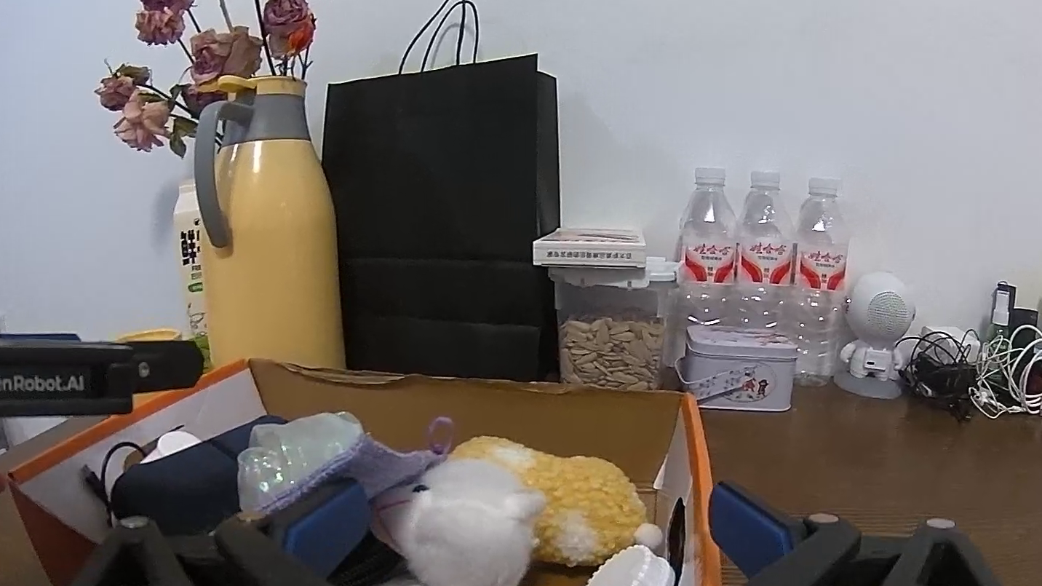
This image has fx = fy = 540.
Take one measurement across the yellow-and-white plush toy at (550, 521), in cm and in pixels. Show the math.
Real size: about 5.2 cm
Edge pixels: (543, 561), (564, 456)
Size in pixels = sqrt((564 - 543)^2 + (561 - 456)^2) = 107 px
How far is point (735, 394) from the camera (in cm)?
47.9
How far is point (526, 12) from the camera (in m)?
0.549
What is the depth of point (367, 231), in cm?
55.4
